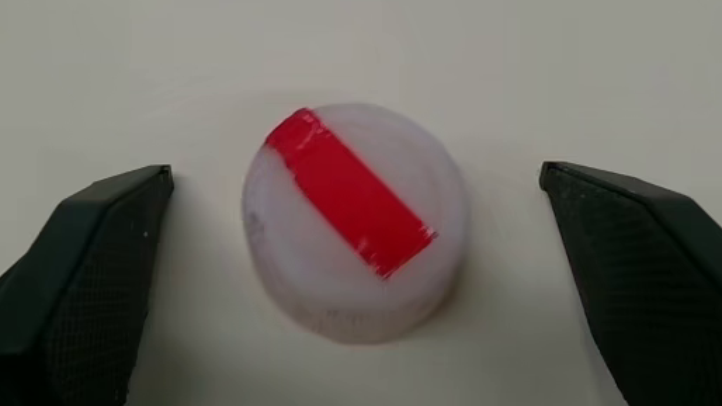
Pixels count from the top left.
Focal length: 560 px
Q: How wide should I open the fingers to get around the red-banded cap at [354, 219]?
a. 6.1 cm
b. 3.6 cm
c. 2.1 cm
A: b
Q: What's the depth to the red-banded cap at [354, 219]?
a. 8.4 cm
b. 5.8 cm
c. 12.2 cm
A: a
